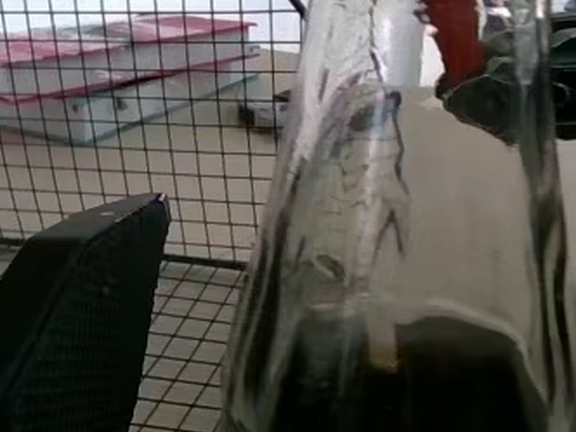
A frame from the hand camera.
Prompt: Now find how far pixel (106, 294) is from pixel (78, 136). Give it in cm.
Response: roughly 45.4 cm

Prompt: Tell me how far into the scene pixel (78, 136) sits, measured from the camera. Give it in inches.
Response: Depth: 20.0 in.

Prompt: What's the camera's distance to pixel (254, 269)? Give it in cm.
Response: It's roughly 8.1 cm from the lens.

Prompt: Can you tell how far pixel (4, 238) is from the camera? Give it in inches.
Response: I'd estimate 13.9 in.

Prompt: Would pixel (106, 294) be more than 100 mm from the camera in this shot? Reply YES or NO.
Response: NO

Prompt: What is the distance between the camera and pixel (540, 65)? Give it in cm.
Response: Estimated at 7.4 cm.

